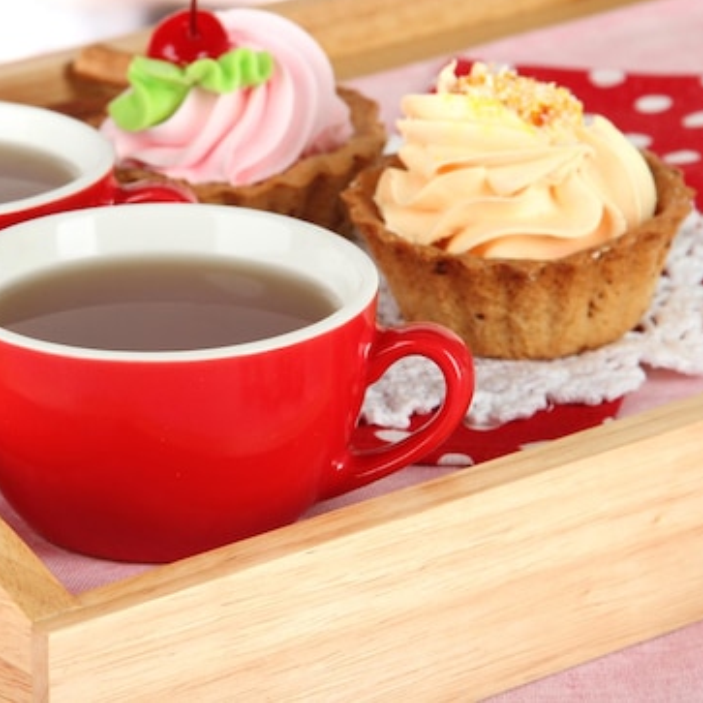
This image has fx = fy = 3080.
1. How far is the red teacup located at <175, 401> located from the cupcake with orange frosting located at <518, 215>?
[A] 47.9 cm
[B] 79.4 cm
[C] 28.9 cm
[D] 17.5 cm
D
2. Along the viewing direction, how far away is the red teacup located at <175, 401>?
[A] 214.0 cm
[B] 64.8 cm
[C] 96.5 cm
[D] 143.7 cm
B
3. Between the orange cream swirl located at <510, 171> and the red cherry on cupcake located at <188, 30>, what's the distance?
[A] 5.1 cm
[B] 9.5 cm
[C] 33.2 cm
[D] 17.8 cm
B
